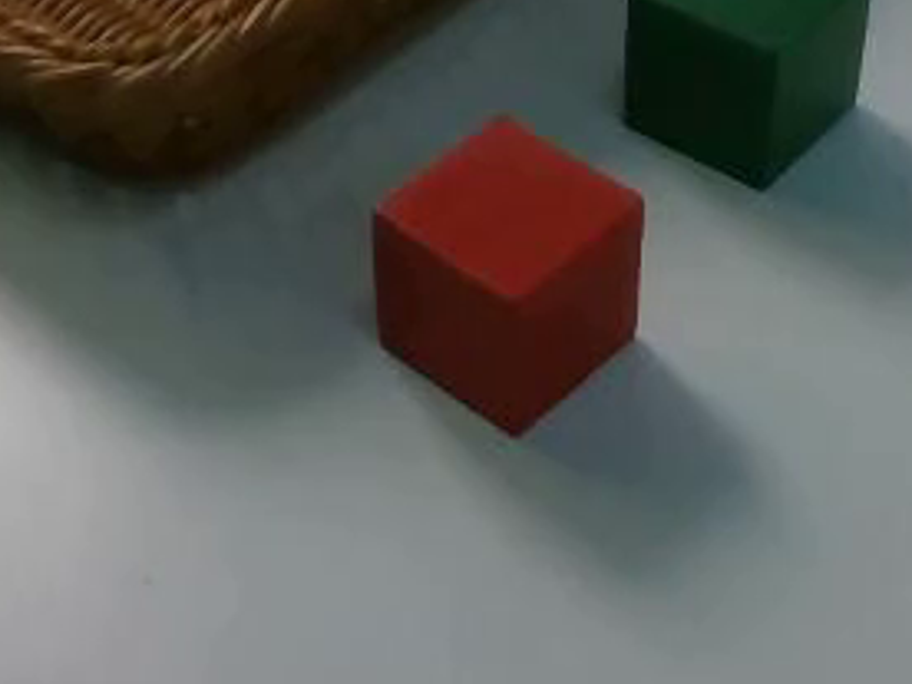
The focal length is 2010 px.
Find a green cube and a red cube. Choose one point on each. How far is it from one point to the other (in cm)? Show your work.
Green cube: at (748, 24), depth ≈ 54.7 cm
Red cube: at (507, 256), depth ≈ 48.8 cm
Difference across the image ≈ 9.5 cm
Depth difference = 54.7 − 48.8 = 5.9 cm
Total distance = √(difference across the image² + depth difference²) = √(9.5² + 5.9²) = 11.2 cm
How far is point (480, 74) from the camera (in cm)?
61.4
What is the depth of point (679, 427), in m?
0.515
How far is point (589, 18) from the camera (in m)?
0.631
